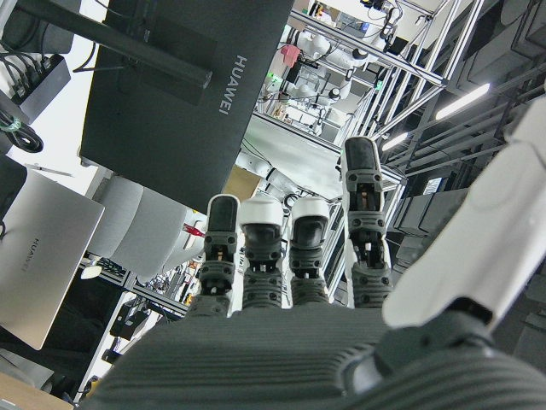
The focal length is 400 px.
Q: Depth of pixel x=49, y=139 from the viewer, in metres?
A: 0.899 metres
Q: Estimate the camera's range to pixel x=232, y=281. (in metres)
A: 0.187 metres
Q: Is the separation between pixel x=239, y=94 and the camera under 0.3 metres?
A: no
